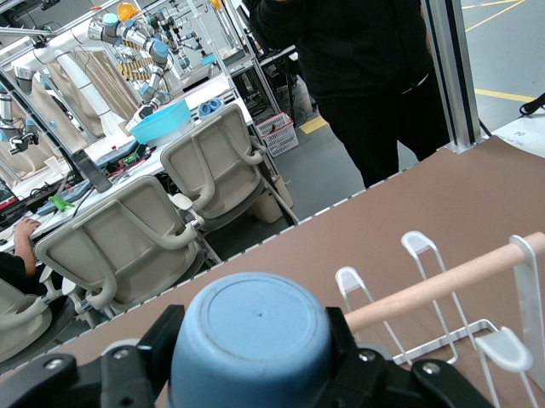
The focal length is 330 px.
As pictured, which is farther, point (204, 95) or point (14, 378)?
point (204, 95)

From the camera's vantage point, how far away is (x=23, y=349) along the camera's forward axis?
135.2cm

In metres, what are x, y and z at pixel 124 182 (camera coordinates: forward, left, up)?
(1.627, 0.744, 0.126)

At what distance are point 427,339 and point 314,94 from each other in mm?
887

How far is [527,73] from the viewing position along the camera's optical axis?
219.4 cm

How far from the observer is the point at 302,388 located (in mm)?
112

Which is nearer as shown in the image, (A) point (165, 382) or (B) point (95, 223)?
(A) point (165, 382)

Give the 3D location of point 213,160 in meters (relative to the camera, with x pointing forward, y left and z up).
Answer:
(1.426, 0.266, 0.205)

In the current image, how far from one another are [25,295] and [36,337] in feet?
0.62

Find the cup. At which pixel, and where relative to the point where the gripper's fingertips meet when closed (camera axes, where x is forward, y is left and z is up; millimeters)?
[252,341], offset (-50, -2, 16)

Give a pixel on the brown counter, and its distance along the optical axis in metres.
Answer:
(341, 246), 0.543 metres

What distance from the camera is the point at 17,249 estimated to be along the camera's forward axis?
4.738ft

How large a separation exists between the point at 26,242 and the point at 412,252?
1.74 meters

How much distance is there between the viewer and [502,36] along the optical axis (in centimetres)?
289.0

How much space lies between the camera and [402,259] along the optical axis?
0.47 metres

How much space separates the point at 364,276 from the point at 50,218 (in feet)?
5.76

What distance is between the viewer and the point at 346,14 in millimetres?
860

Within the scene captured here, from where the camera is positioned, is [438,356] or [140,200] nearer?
[438,356]

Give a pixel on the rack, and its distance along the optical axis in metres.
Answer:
[443, 331], 0.359 metres

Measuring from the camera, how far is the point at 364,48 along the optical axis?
0.91m
